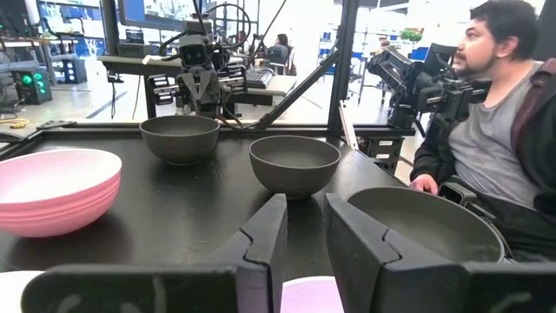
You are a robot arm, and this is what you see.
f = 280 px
Along the direction of approach, how far does the black bowl at (298,169) lie ahead of the tips? Roughly is fine.
Around 26 centimetres to go.
Estimate the straight-line distance from the gripper tips to the pink bowl at (50,177). Roughly is fine.
I'd put it at 44 centimetres.
Please check if the fingers are aligned to the black bowl at (298,169) within 4 centimetres. Reply YES or NO.
NO
